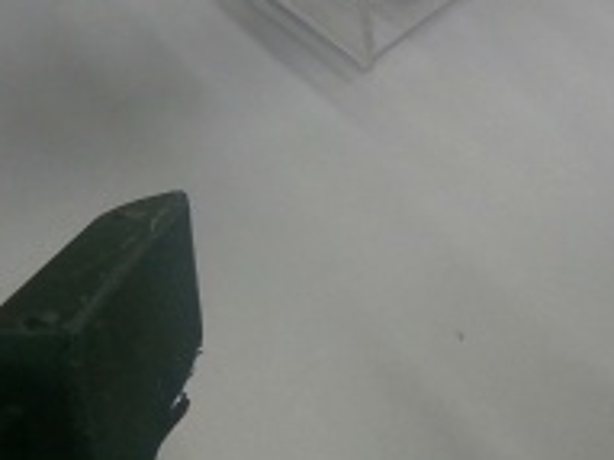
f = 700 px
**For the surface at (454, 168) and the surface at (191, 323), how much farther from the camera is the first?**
0.120 metres

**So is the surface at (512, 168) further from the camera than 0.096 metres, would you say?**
yes

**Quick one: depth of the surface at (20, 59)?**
0.284 metres

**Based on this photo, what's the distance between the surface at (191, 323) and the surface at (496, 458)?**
0.105 metres

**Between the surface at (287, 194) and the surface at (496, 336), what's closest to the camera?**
the surface at (496, 336)

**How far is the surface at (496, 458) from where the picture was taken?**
0.171 metres

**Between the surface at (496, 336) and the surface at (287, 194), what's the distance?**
0.081 metres

